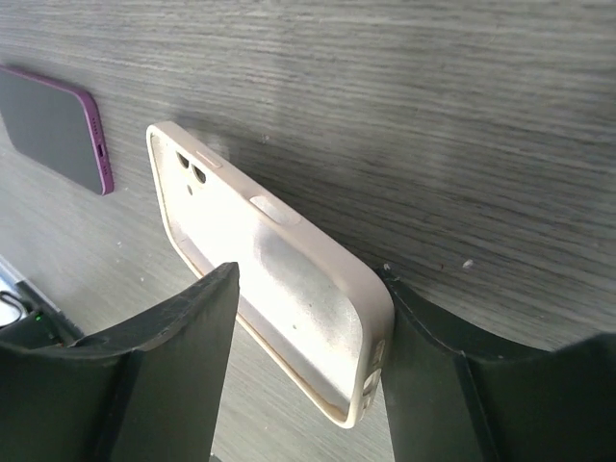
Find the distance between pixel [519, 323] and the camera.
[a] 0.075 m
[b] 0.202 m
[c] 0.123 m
[c]
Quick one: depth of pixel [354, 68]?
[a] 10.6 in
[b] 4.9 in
[b]
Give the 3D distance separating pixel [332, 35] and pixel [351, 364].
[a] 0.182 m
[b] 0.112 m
[b]
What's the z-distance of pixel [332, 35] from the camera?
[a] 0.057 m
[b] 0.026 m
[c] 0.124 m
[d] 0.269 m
[c]
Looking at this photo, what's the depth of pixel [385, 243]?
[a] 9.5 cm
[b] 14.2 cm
[b]
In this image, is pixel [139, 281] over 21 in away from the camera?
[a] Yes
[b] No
[b]
